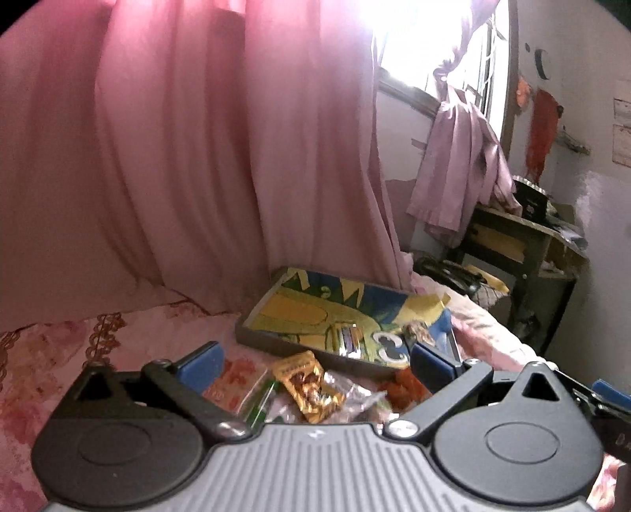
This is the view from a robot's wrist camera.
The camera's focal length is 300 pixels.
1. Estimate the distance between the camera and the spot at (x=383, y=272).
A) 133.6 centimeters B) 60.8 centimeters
B)
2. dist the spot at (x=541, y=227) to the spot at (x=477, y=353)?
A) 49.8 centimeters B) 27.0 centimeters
A)
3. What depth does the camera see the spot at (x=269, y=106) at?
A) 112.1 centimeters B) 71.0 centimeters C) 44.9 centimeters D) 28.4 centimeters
C)
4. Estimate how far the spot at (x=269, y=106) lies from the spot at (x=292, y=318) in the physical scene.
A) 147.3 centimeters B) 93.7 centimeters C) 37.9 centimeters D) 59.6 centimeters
C)
